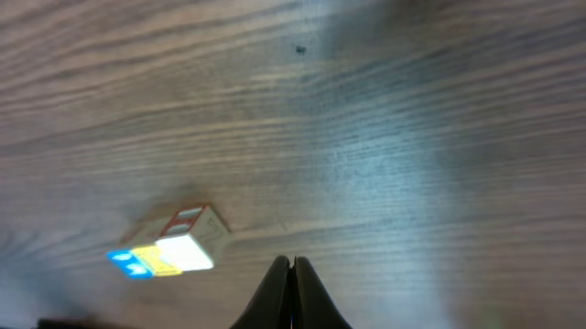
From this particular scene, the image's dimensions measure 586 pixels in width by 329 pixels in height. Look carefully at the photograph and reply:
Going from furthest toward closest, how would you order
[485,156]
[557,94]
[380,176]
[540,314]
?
[540,314], [380,176], [485,156], [557,94]

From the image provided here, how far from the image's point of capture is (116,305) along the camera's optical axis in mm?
368

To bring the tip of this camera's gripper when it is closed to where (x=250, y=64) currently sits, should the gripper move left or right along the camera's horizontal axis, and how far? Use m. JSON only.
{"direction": "left", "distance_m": 0.019}

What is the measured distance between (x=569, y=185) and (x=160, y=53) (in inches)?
7.97

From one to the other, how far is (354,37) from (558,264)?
166 mm

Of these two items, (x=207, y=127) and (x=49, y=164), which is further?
(x=49, y=164)

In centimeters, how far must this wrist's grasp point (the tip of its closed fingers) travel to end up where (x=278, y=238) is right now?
11.6

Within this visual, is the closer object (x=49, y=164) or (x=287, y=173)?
(x=287, y=173)

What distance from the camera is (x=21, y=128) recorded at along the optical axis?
0.689ft

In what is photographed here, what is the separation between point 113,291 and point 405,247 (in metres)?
0.333

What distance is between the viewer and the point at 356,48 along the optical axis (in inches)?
4.85

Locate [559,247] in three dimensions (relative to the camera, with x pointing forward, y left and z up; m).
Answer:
(0.154, -0.141, -0.044)

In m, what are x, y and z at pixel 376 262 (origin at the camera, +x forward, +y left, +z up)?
(0.198, -0.058, -0.067)

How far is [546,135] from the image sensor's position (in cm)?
12.4

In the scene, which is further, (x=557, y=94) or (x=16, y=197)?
(x=16, y=197)

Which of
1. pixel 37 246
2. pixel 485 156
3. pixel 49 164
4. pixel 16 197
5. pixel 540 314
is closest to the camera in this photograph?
pixel 485 156

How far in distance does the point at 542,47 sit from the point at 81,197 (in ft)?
1.005

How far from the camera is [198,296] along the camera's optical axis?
0.296 metres

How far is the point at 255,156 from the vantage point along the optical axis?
0.171 m

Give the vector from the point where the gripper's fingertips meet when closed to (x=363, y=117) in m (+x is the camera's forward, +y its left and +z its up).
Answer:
(0.045, -0.035, 0.057)

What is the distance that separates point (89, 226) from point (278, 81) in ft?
0.784

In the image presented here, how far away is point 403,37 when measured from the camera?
0.116m

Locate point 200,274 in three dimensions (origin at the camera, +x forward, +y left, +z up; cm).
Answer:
(26.9, 8.2, -10.1)

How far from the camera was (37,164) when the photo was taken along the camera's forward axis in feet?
0.761

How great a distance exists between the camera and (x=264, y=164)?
0.173 meters

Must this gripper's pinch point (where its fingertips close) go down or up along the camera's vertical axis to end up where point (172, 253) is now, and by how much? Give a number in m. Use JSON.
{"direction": "down", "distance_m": 0.026}

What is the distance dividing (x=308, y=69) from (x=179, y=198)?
0.442 feet
